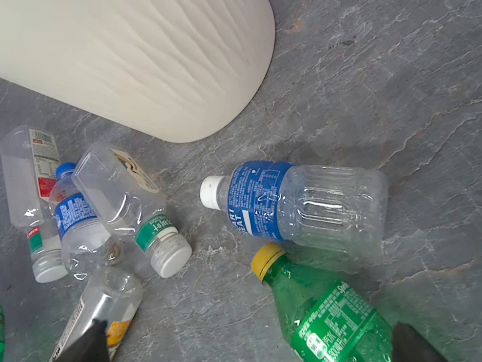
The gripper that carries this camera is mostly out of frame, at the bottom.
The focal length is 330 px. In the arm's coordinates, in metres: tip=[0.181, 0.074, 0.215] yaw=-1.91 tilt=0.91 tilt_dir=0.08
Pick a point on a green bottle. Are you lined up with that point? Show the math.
Green bottle: at (337, 331)
Spot straight below the gripper: (354, 304)
Offset right in the image ≈ -0.010 m
Offset up in the image ≈ -0.015 m
Image right, in the arm's axes = (cos(yaw), sin(yaw)) = (cos(-1.91), sin(-1.91)) = (-0.333, -0.943)
Image up, in the arm's axes = (-sin(yaw), cos(yaw)) = (0.943, -0.333)
Move = offset right · image right + offset up · image up = -0.010 · (-0.333, -0.943) + (-0.015) · (0.943, -0.333) = (-0.011, 0.014) m
Goal = tip + move = (0.181, 0.074) + (-0.011, 0.014) = (0.170, 0.088) m
Distance to move = √((-0.011)² + 0.014²) = 0.018 m
Lined up (within 0.02 m)? 0.018 < 0.02, so yes
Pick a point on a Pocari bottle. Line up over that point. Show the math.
Pocari bottle: at (310, 206)
Spot straight below the gripper: (354, 304)
Offset right in the image ≈ -0.020 m
Offset up in the image ≈ 0.064 m
Image right, in the arm's axes = (cos(yaw), sin(yaw)) = (cos(-1.91), sin(-1.91)) = (-0.333, -0.943)
Image up, in the arm's axes = (-sin(yaw), cos(yaw)) = (0.943, -0.333)
Move = offset right · image right + offset up · image up = -0.020 · (-0.333, -0.943) + 0.064 · (0.943, -0.333) = (0.067, -0.002) m
Goal = tip + move = (0.181, 0.074) + (0.067, -0.002) = (0.248, 0.072) m
Distance to move = √(0.067² + (-0.002)²) = 0.067 m
Already lined up (within 0.02 m)? 0.067 ≥ 0.02, so no
